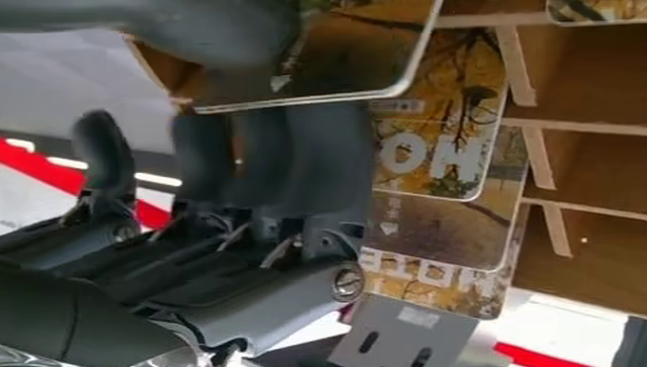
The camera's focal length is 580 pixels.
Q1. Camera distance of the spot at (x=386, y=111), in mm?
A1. Around 156 millimetres

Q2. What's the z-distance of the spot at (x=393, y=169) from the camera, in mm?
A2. Around 154 millimetres

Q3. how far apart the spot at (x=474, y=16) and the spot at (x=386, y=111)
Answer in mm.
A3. Around 37 millimetres

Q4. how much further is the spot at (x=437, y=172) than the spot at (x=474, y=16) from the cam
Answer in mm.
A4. Around 21 millimetres

